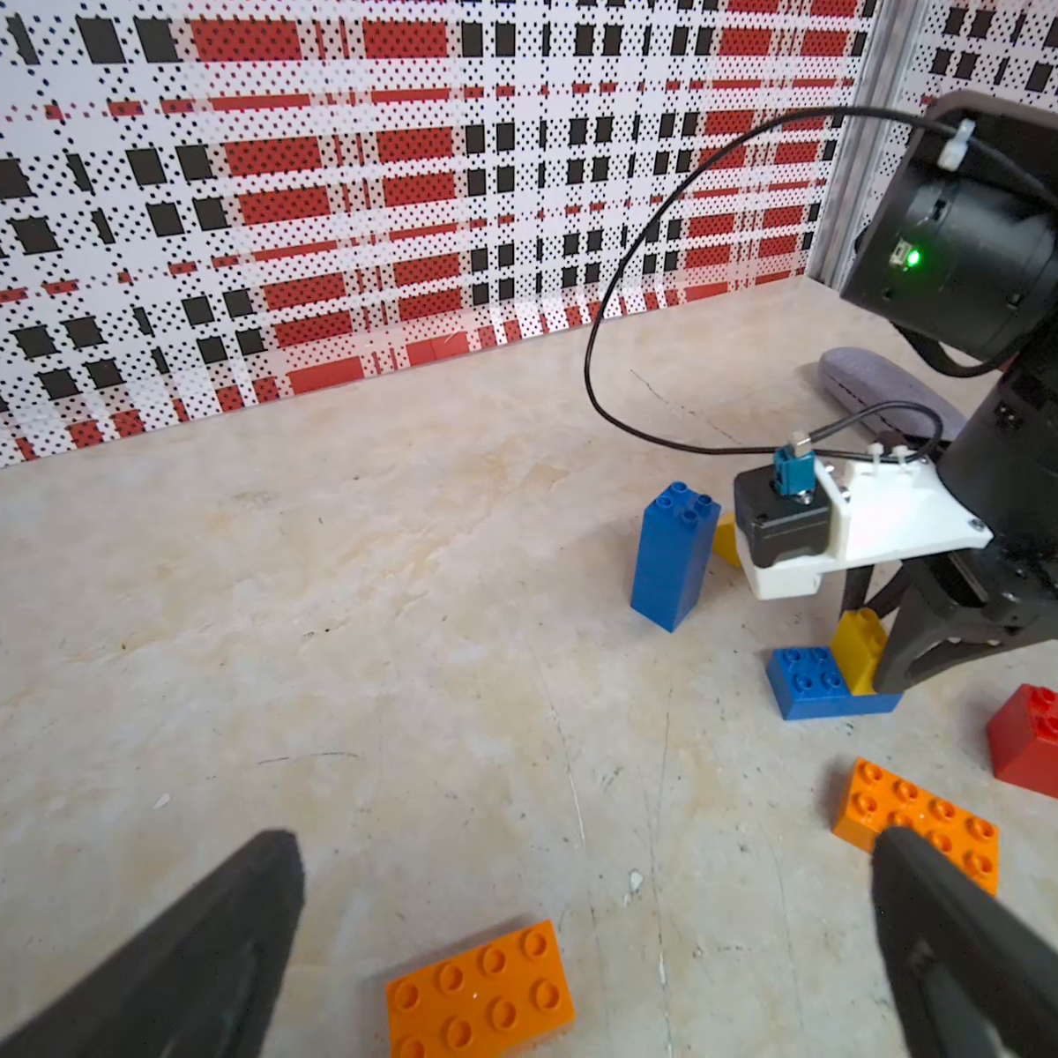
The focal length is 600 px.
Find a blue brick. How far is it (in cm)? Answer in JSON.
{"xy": [680, 519], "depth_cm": 31.8}
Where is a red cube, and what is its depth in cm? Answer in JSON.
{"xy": [1044, 736], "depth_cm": 28.3}
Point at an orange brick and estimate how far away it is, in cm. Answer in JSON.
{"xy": [480, 1004], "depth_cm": 21.3}
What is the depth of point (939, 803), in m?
0.272
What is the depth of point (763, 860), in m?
0.272
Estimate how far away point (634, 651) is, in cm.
35.1
